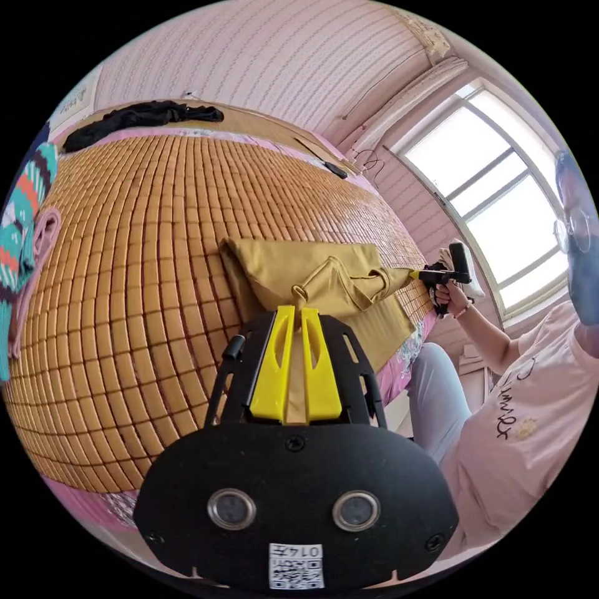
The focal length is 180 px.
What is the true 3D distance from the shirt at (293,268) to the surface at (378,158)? Best guess: 213.9 cm.
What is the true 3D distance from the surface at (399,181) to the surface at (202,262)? Best guess: 206.7 cm.
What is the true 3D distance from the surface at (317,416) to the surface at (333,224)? Best guess: 54.1 cm.
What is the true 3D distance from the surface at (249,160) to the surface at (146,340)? Best guess: 58.5 cm.
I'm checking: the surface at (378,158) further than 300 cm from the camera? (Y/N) N
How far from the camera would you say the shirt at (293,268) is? Depth: 32.7 cm.
